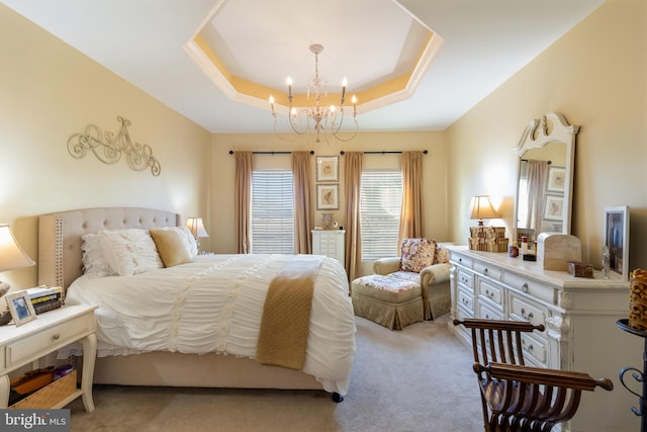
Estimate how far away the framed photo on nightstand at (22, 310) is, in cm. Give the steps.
Edge pixels: (14, 291), (26, 323)
Actual size: about 19.5 cm
Size in the image = sqrt((26 - 14)^2 + (323 - 291)^2) = 34 px
Focal length: about 290 px
Distance = focal length * actual size / size in the image = 290 * 19.5 / 34 = 166.3 cm
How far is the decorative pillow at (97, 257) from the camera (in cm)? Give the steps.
Edge pixels: (97, 233), (97, 276)
Actual size: about 35.2 cm
Size in the image = 276 - 233 = 43 px
Distance = focal length * actual size / size in the image = 290 * 35.2 / 43 = 237.4 cm
